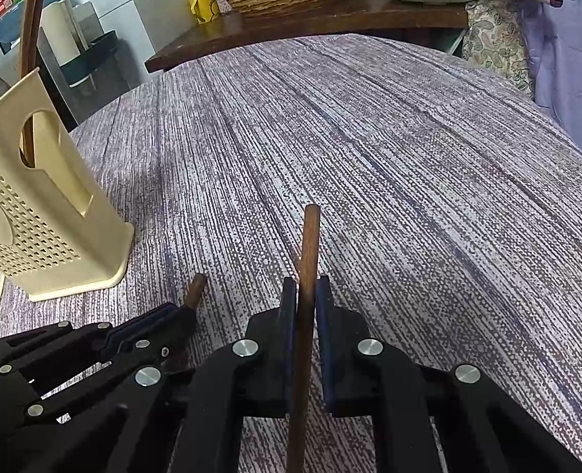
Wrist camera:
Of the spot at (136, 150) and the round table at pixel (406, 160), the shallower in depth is the round table at pixel (406, 160).
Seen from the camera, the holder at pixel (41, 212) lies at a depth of 14.8cm.
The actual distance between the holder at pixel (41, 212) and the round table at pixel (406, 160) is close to 25.0cm.
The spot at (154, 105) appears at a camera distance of 41.1cm.
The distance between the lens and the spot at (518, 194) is 17.1cm.
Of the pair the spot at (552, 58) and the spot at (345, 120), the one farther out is the spot at (552, 58).
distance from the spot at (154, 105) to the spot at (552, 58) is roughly 69.0cm
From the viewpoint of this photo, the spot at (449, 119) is 23.3cm away.
